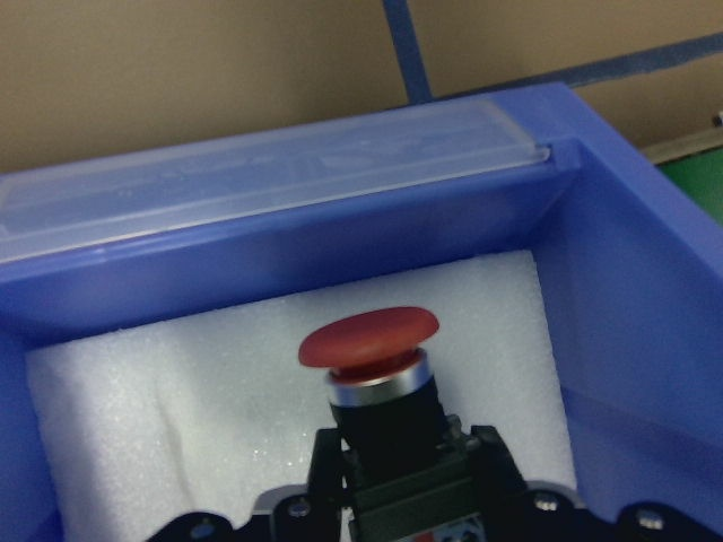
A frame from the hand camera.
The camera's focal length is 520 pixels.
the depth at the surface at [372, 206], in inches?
about 5.6 in
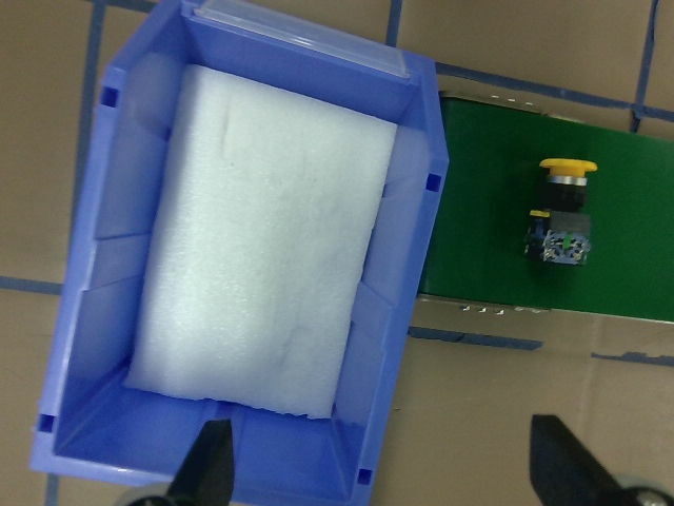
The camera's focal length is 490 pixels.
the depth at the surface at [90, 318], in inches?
about 11.6 in
